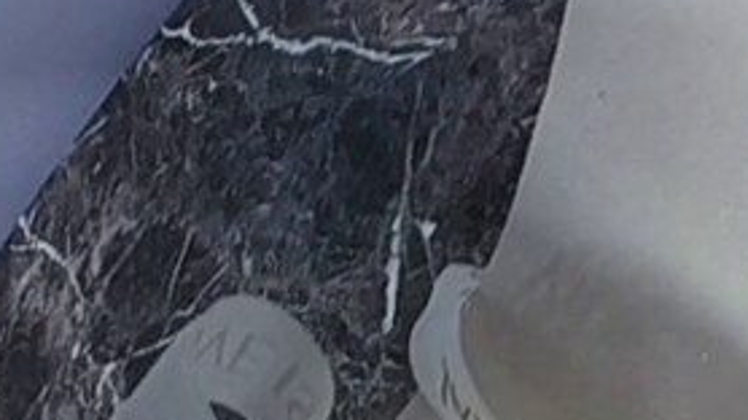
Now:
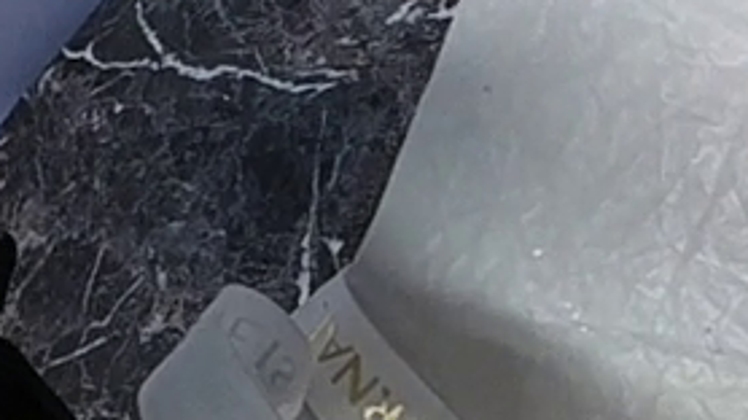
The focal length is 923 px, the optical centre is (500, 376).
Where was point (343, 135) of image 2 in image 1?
[439, 108]
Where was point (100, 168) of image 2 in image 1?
[192, 148]
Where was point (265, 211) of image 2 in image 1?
[354, 191]
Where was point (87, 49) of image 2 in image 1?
[185, 27]
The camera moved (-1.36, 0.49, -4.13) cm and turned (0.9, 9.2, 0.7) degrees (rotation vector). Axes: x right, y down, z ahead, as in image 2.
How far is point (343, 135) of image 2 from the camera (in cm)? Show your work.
Same point in image 1: (439, 108)
Lens distortion: too large to triangulate
Depth ≈ 39.4 cm
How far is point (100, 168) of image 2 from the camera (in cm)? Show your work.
Same point in image 1: (192, 148)
Lens distortion: too large to triangulate
Depth ≈ 47.2 cm
